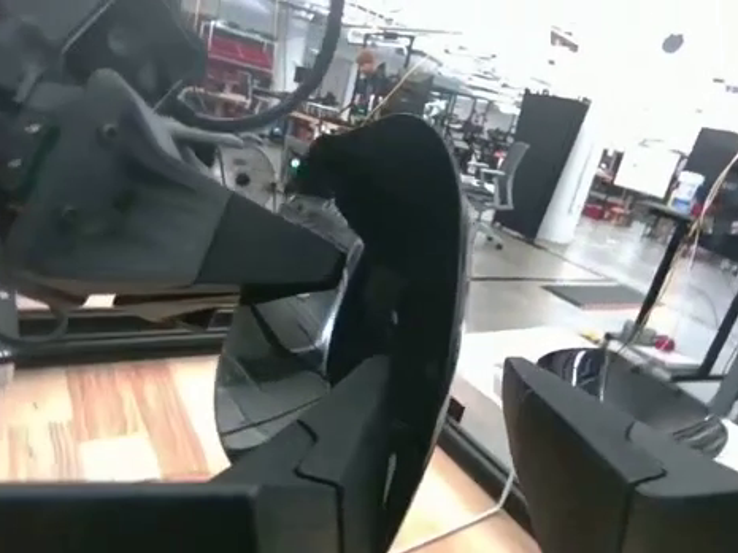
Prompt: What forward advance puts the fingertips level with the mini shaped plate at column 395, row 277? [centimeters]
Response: ~3 centimeters.

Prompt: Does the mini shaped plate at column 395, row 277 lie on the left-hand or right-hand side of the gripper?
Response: Left.

